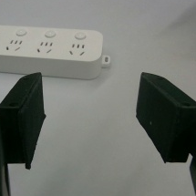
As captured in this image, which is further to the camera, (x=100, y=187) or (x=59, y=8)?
(x=59, y=8)

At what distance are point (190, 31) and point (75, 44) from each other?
204 mm

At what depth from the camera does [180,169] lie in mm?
193

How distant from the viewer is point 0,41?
10.12 inches

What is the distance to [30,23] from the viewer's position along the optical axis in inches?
13.42

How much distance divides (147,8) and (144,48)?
12.5cm

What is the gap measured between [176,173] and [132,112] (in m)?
0.075

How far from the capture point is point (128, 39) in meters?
0.320

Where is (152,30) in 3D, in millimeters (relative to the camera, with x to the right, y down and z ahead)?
(90, -112, 338)

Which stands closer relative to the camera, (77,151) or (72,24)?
(77,151)

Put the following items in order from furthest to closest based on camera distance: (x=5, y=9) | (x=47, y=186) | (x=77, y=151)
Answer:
1. (x=5, y=9)
2. (x=77, y=151)
3. (x=47, y=186)

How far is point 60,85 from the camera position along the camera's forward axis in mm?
252

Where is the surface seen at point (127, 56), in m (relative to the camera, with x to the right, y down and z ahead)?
(0.041, -0.060, 0.293)

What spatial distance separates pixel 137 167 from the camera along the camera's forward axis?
0.191 meters

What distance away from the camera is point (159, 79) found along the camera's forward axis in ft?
0.341

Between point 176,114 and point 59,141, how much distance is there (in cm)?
14.5

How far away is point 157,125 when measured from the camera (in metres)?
0.095

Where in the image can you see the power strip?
(27, 51)
